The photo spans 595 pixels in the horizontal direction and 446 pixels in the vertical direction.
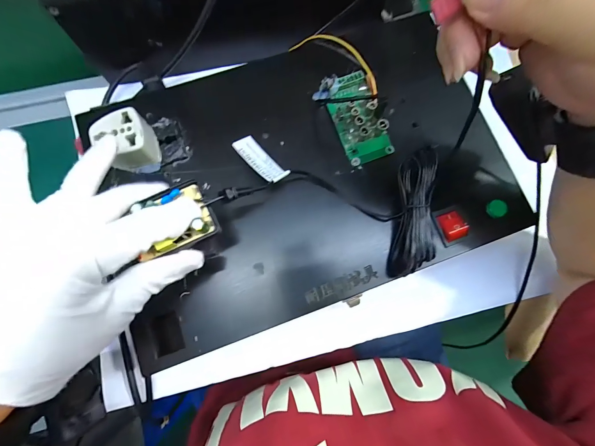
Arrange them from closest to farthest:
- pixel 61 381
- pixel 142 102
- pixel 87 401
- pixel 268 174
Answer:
pixel 61 381 → pixel 268 174 → pixel 87 401 → pixel 142 102

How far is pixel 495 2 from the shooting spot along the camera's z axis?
119 mm

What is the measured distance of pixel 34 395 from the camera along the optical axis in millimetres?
153

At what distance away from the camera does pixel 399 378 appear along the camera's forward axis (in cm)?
25.3

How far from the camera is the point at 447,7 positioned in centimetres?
13.0

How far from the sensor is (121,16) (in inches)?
10.21

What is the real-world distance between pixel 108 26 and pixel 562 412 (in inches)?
18.24

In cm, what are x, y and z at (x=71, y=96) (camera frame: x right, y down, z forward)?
(-23.6, -13.3, 32.2)

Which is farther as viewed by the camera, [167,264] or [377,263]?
[377,263]

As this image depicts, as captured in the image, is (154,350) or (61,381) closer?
(61,381)

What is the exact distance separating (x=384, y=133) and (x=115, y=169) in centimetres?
23.0

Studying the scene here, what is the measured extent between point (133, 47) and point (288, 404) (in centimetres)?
33.8

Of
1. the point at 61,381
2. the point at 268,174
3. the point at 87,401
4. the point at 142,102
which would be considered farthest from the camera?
the point at 142,102

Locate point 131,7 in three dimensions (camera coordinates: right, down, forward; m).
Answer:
(-0.138, -0.178, 0.256)

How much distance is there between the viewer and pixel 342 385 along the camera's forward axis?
0.253 metres

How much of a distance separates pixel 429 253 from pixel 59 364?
0.237 metres

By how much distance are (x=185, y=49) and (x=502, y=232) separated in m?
0.339

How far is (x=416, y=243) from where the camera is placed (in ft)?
0.771

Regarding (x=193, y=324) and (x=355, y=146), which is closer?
(x=193, y=324)

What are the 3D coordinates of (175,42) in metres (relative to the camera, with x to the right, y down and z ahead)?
(-0.116, -0.172, 0.294)

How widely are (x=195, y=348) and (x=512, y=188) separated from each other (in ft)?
0.971

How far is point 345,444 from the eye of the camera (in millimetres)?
209

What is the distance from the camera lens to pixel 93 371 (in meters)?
0.267
